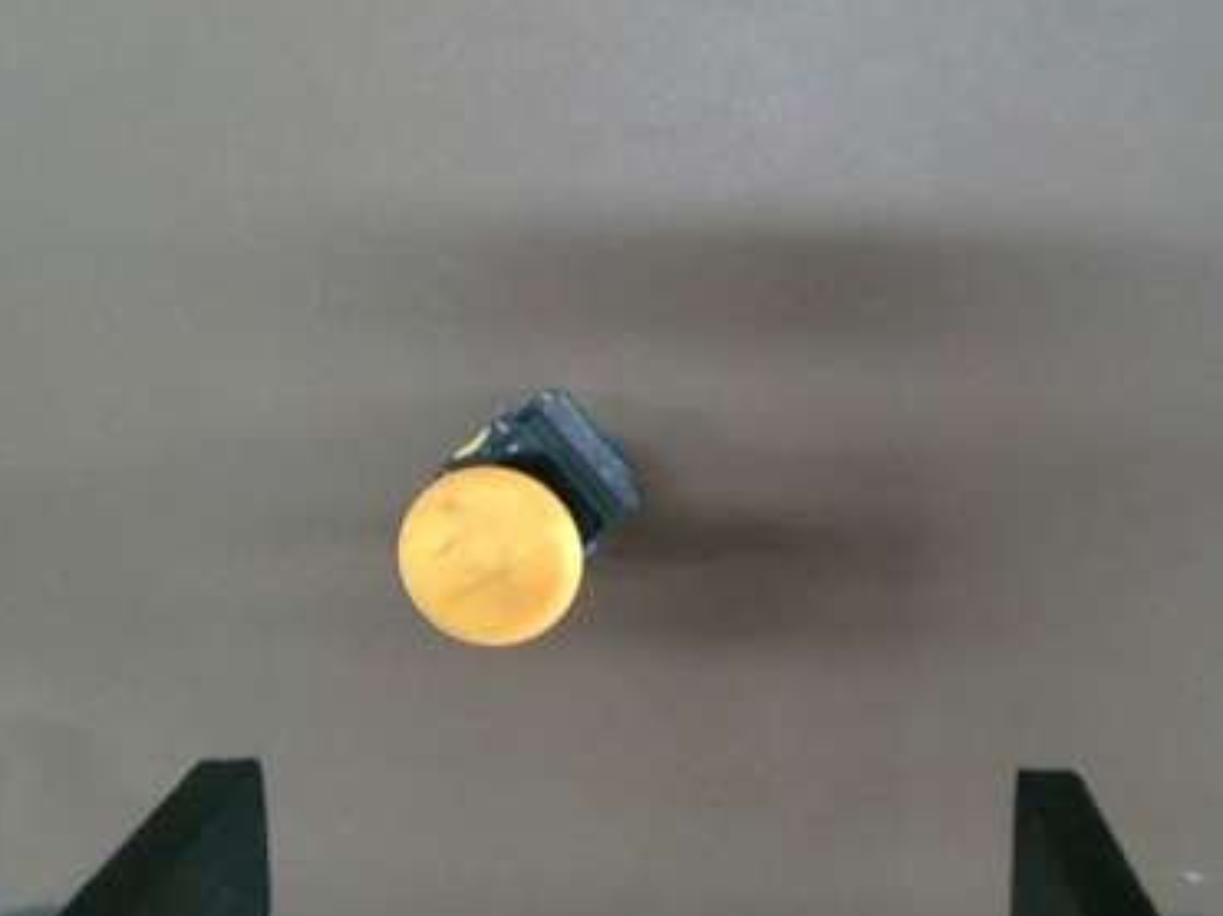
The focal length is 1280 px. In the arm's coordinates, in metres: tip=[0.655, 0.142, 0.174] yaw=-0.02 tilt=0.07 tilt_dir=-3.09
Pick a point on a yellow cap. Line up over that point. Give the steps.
Yellow cap: at (489, 548)
Spot straight below the gripper: (735, 481)
Error right in the picture ≈ -0.046 m
Error up in the picture ≈ 0.004 m
Picture right, in the arm's axes = (cos(yaw), sin(yaw)) = (cos(-0.02), sin(-0.02)) = (1.000, -0.020)
Picture up, in the arm's axes = (-sin(yaw), cos(yaw)) = (0.020, 1.000)
Move = error right × picture right + error up × picture up = -0.046 × (1.000, -0.020) + 0.004 × (0.020, 1.000) = (-0.046, 0.005) m
Goal = tip + move = (0.655, 0.142) + (-0.046, 0.005) = (0.609, 0.147) m
Length of the move = √((-0.046)² + 0.005²) = 0.046 m
Lined up before moving (within 0.02 m)? 0.046 ≥ 0.02, so no
